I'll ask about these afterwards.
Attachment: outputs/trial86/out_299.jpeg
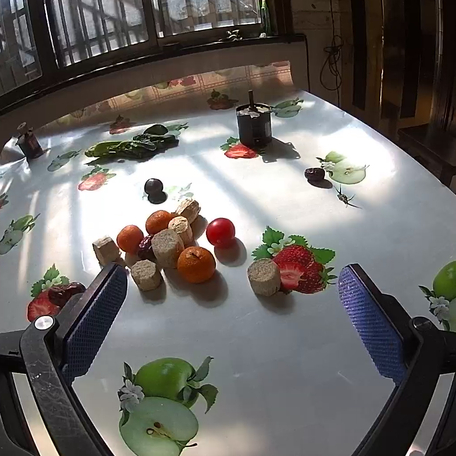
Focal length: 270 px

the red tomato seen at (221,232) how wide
Roughly 29 mm.
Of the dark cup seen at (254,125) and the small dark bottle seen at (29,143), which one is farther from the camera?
The small dark bottle.
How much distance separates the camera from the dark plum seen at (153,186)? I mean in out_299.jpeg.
Roughly 362 mm.
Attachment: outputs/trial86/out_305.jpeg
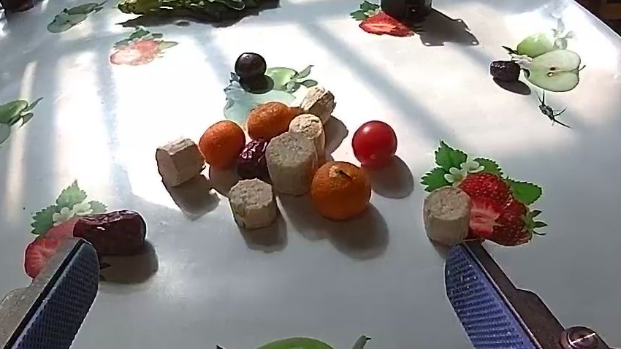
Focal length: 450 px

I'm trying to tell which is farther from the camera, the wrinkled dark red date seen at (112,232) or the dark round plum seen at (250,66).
The dark round plum.
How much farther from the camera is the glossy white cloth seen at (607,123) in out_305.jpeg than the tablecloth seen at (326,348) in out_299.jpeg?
105 mm.
